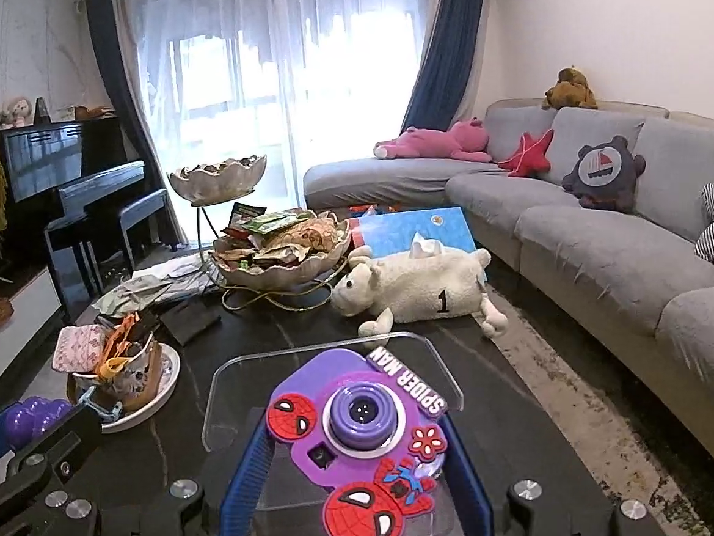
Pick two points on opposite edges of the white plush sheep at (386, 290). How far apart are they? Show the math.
Actual span ~ 25.5 cm
Edges: (333, 290), (485, 291)
Apparent span = sqrt((485 - 333)**2 + (291 - 290)**2) = 152 px
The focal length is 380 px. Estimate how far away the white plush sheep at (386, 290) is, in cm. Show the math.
Depth = focal length * actual span / apparent span = 380 * 25.5 / 152 = 63.8 cm
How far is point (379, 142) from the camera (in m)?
2.381
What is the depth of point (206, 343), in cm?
60.9
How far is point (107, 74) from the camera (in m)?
1.882
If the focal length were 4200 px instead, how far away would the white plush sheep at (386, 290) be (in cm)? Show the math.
Depth = focal length * actual span / apparent span = 4200 * 25.5 / 152 = 704.6 cm
